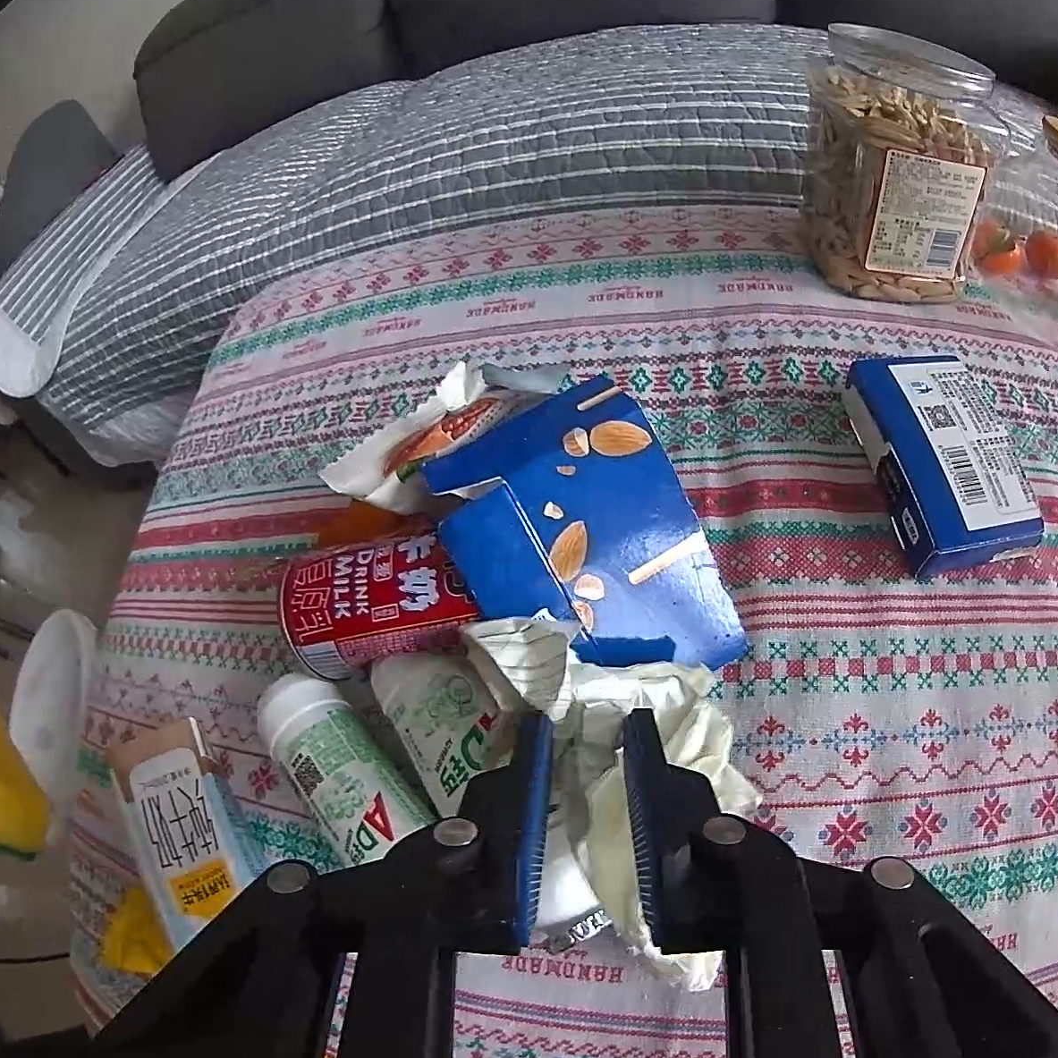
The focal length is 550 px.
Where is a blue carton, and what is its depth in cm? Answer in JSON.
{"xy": [587, 525], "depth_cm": 16.2}
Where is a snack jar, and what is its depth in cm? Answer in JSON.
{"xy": [865, 173], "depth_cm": 18.0}
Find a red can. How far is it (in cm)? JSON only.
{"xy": [359, 601], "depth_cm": 16.2}
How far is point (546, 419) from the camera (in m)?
0.162
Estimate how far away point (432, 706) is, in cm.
16.1
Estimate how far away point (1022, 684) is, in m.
0.156
